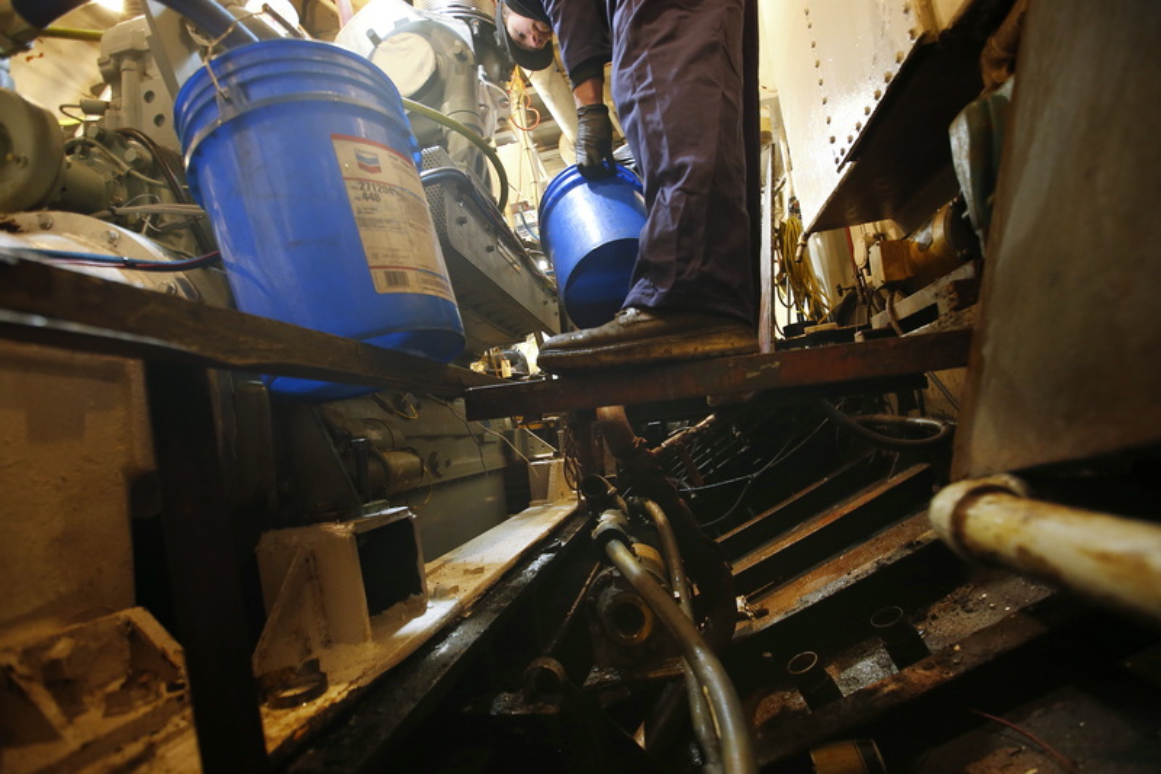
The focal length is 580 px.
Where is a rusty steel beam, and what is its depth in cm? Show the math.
Pixel: (727, 373)
Opposite edges: (470, 404), (967, 347)
Span in the image = sqrt((967 - 470)^2 + (404 - 347)^2) = 500 px
Actual span: about 68.3 cm
Distance from the camera = focal length * actual span / span in the image = 580 * 68.3 / 500 = 79.2 cm
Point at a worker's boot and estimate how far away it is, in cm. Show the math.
Pixel: (647, 340)
Opposite edges: (540, 352), (752, 331)
Span in the image = sqrt((752 - 540)^2 + (352 - 331)^2) = 213 px
Actual span: about 29.0 cm
Distance from the camera = focal length * actual span / span in the image = 580 * 29.0 / 213 = 79.0 cm
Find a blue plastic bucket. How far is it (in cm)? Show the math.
Pixel: (317, 199)
Opposite edges: (235, 48), (401, 350)
Span in the image = sqrt((401 - 235)^2 + (350 - 48)^2) = 345 px
Actual span: about 43.2 cm
Distance from the camera = focal length * actual span / span in the image = 580 * 43.2 / 345 = 72.6 cm
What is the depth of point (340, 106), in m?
0.750
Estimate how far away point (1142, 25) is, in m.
0.438
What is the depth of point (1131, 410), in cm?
43.1
